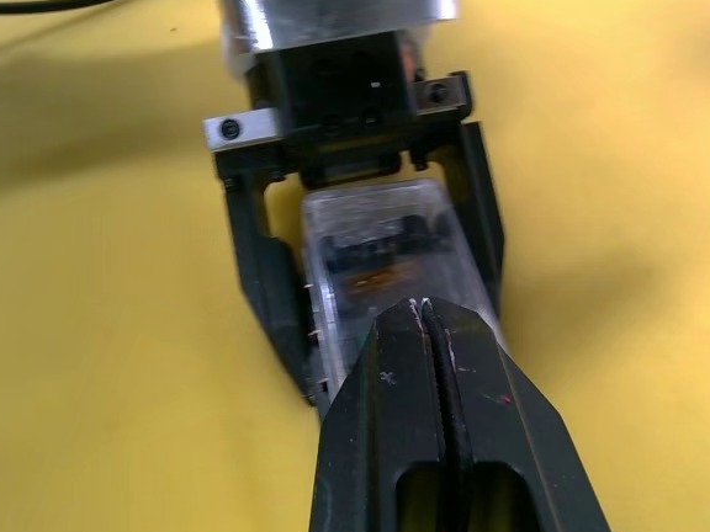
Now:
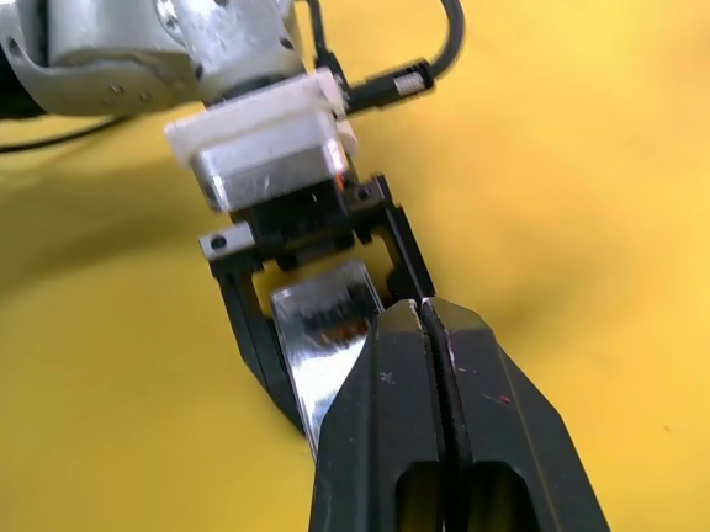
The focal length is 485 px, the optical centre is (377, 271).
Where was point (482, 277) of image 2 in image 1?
[556, 220]
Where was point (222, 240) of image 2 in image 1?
[236, 127]
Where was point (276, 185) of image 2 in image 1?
[345, 32]
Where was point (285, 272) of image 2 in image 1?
[306, 190]
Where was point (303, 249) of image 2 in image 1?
[339, 158]
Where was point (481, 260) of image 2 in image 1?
[555, 199]
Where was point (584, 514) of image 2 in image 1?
on the gripper
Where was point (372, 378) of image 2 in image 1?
on the gripper
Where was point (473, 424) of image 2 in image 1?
on the gripper
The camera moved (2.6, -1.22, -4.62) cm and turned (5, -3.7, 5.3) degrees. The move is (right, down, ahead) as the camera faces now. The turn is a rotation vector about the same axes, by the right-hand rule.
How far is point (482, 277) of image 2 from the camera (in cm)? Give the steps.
Same point in image 1: (556, 220)
Lens distortion: small
With the camera's turn undone = (556, 220) rotated by (-5, 3.7, -5.3) degrees = (587, 244)
Shift in x = 587 − 482 = 105 px
Pixels from centre = 587 − 377 = 210 px
Depth = (focal length × move right − pixels from centre × move ahead) ÷ shift = (485 × 2.6 − 210 × (-4.62)) ÷ 105 = (1261 − (-970.2)) ÷ 105 = 2231.2 ÷ 105 = 21.2 cm
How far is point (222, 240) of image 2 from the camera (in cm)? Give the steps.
Same point in image 1: (236, 127)
Lens distortion: small
With the camera's turn undone = (236, 127) rotated by (-5, 3.7, -5.3) degrees = (262, 186)
Shift in y = 186 − 240 = -54 px
Pixels from centre = 186 − 271 = -85 px
Depth = (focal length × move down − pixels from centre × move ahead) ÷ shift = (485 × (-1.22) − (-85) × (-4.62)) ÷ (-54) = (-591.7 − 392.7) ÷ (-54) = -984.4 ÷ (-54) = 18.2 cm
